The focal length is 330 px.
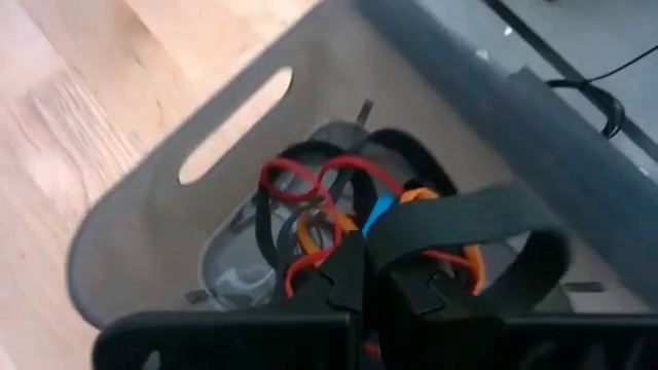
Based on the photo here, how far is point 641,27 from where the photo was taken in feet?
4.548

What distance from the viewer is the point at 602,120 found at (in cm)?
101.1

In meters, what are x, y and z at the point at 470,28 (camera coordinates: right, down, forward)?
(0.549, -0.624, 1.293)

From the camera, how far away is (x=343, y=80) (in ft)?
0.643

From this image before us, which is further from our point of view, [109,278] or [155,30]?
[155,30]

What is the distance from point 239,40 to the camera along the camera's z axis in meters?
0.198

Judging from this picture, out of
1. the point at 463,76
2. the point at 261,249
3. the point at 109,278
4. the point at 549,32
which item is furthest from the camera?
the point at 549,32

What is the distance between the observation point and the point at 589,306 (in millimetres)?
168

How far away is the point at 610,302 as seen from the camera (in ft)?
0.558

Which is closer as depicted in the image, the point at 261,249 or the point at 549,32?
the point at 261,249

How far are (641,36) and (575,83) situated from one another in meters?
0.769

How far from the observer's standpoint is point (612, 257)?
0.569ft

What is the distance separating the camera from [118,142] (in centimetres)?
17.4

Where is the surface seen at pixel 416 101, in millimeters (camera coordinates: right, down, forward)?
(51, -51, 197)

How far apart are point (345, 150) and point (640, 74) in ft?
5.714

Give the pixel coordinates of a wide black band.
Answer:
(483,222)

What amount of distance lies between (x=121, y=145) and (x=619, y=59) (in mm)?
1793

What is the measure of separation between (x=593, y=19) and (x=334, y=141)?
1753mm
